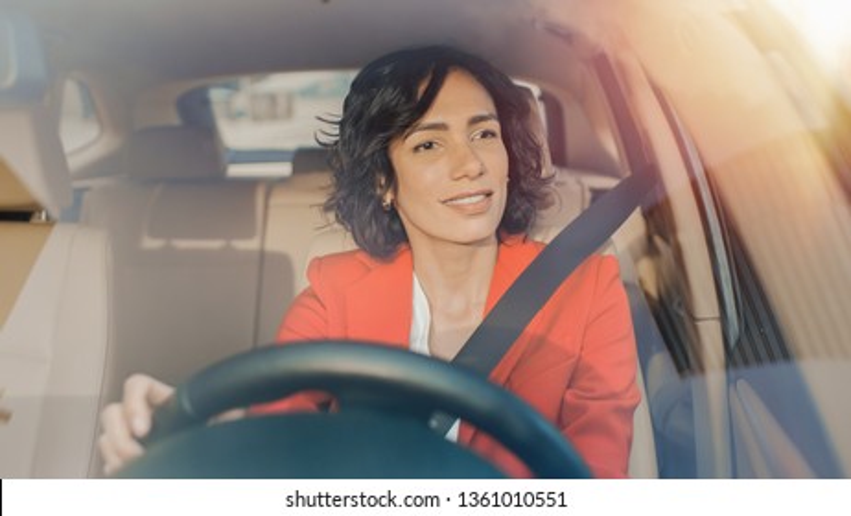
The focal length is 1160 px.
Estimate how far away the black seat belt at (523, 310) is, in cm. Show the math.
Endpoints: (650, 165), (429, 420)
Actual span ≈ 43.7 cm
Span in the image = √((650 − 429)² + (420 − 165)²) = 337 px
Distance from the camera = focal length × actual span / span in the image = 1160 × 43.7 / 337 = 150.4 cm
